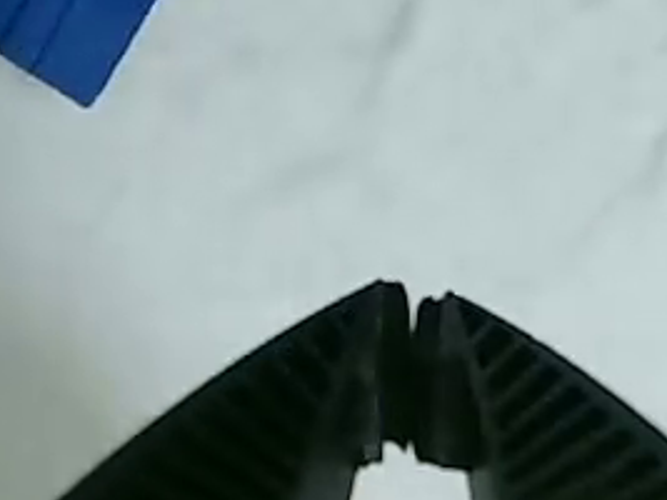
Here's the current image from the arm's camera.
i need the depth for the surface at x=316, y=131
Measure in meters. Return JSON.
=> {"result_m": 0.23}
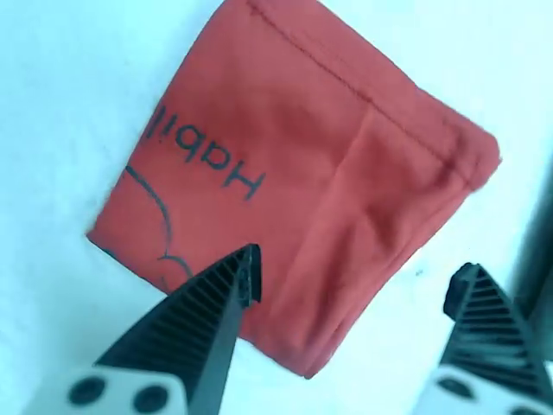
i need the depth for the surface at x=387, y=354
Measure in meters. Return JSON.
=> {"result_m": 0.24}
